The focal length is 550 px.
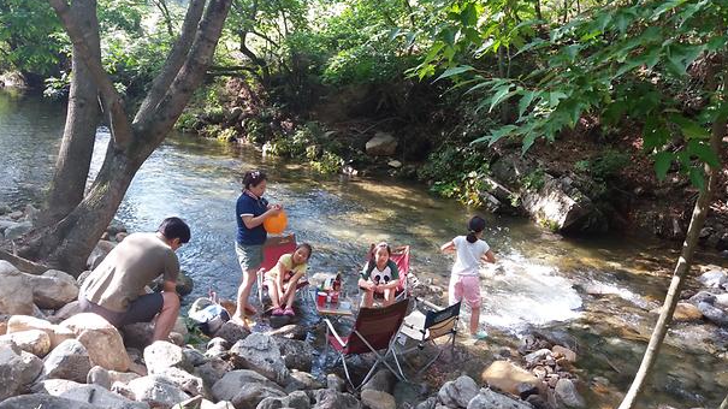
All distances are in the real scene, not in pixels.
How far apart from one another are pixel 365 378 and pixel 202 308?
221 centimetres

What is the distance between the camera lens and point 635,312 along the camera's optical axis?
781 cm

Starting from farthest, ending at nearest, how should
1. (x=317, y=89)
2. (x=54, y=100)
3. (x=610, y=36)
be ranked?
(x=54, y=100) > (x=317, y=89) > (x=610, y=36)

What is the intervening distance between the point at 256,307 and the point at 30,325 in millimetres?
3059

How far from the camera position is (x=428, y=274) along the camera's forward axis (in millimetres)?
8864

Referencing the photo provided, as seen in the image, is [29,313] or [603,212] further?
[603,212]

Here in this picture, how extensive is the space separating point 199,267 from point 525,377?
16.3ft

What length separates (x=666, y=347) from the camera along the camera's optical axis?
674 cm

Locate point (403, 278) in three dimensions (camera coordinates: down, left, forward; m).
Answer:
(0.94, -0.50, 6.99)

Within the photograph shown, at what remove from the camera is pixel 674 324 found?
7434 millimetres

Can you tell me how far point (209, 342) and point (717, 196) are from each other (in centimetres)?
1070

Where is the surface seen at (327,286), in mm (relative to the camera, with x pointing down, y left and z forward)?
(1009, 442, 6779)

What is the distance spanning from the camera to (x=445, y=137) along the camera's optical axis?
1699 centimetres

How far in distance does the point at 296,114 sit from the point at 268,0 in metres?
4.16

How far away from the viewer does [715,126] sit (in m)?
2.69

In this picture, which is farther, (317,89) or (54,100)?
(54,100)

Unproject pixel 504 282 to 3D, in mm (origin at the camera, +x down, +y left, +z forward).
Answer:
(1219, -2215, 8679)

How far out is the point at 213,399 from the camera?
4230mm

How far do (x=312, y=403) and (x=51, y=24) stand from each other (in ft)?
21.5

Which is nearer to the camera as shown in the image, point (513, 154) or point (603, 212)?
point (603, 212)

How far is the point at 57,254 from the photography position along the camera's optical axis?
247 inches

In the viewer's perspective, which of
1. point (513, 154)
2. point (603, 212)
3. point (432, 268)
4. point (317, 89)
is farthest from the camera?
point (317, 89)

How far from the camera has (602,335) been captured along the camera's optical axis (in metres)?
7.02
